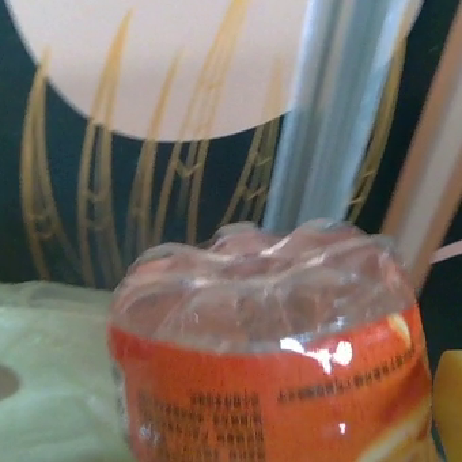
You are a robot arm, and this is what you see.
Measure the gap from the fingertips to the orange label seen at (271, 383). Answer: About 1.6 centimetres.
